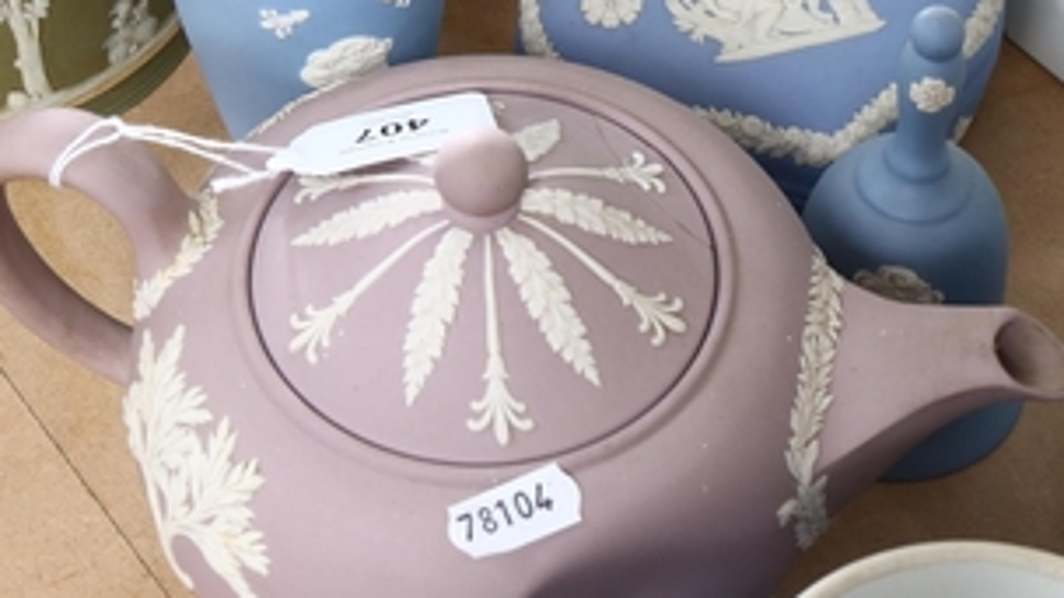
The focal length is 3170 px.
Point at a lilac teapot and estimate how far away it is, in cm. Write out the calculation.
Location: (484, 361)
Opposite edges: (1, 299), (1062, 393)
Apparent size = sqrt((1062 - 1)^2 + (393 - 299)^2) = 1065 px
True size ≈ 22.8 cm
Depth = focal length * true size / apparent size = 3170 * 22.8 / 1065 = 67.9 cm
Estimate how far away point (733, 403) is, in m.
0.673
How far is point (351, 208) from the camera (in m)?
0.691
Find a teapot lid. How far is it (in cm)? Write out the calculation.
Location: (491, 285)
Opposite edges: (257, 330), (719, 243)
Apparent size = sqrt((719 - 257)^2 + (330 - 243)^2) = 470 px
True size ≈ 10.0 cm
Depth = focal length * true size / apparent size = 3170 * 10.0 / 470 = 67.4 cm
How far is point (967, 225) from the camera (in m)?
0.749
